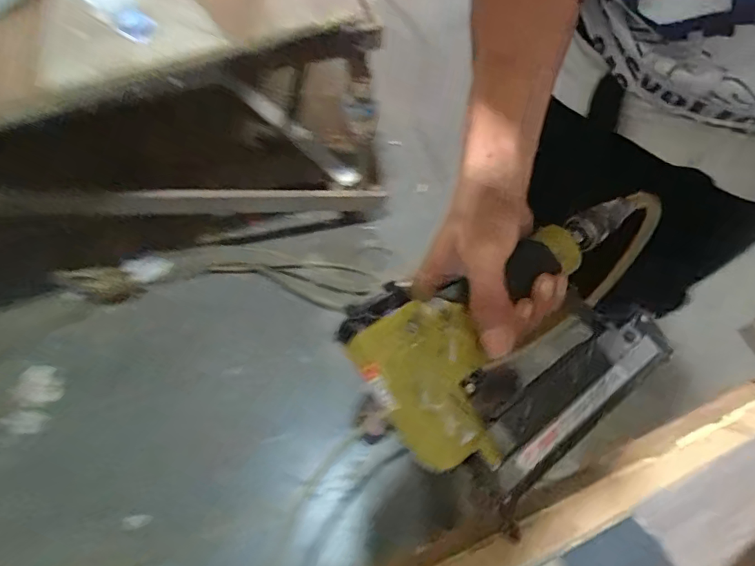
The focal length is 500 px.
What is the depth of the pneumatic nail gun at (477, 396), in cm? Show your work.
Endpoints: (362, 438), (659, 326)
Actual size ~ 20.8 cm
Apparent size = sqrt((659 - 362)**2 + (438 - 326)**2) = 317 px
Depth = focal length * actual size / apparent size = 500 * 20.8 / 317 = 32.8 cm
